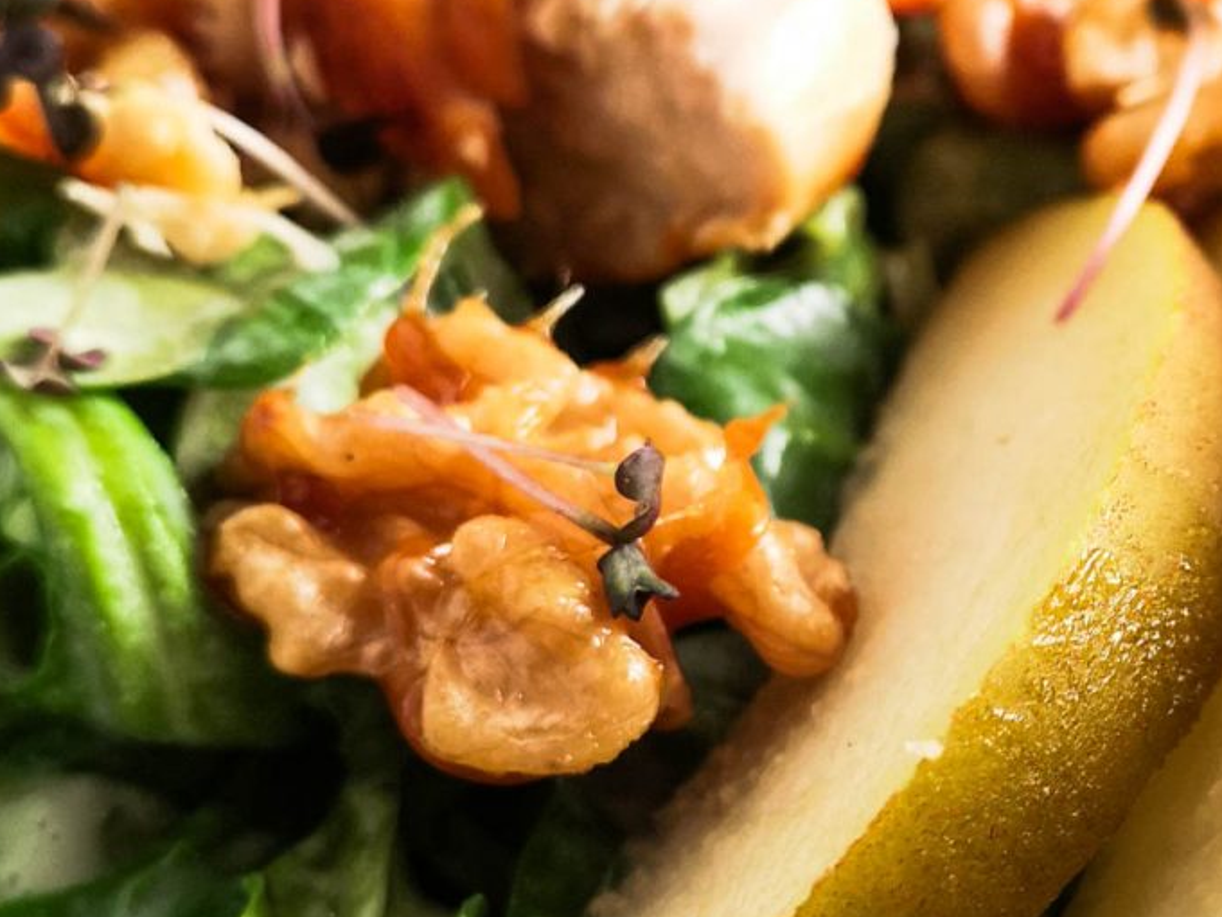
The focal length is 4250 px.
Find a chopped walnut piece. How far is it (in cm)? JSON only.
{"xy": [509, 543], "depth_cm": 20.0}
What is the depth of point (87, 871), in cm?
21.0
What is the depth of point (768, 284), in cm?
22.5
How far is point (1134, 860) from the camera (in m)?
0.194
